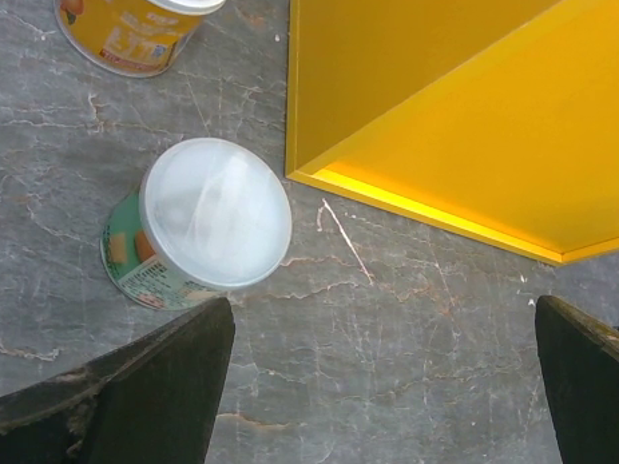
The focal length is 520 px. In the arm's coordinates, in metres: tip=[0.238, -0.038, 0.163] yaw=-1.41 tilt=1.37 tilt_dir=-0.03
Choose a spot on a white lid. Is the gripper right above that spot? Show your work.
White lid: at (215, 215)
Where the gripper would land: (164, 373)
Offset right in the picture ≈ -0.015 m (measured in the arm's xy plane; from this camera angle, the point appears right of the landing spot)
Offset up in the picture ≈ 0.056 m
Picture right, in the arm's axes = (cos(yaw), sin(yaw)) = (cos(-1.41), sin(-1.41)) = (0.160, -0.987)
Picture up, in the arm's axes = (-sin(yaw), cos(yaw)) = (0.987, 0.160)
Move = offset right * picture right + offset up * picture up = -0.015 * (0.160, -0.987) + 0.056 * (0.987, 0.160) = (0.053, 0.024) m
Target = tip + move = (0.238, -0.038) + (0.053, 0.024) = (0.291, -0.014) m
Length of the move = sqrt(0.053^2 + 0.024^2) = 0.058 m
Lined up (within 0.02 m)? 0.058 >= 0.02, so no
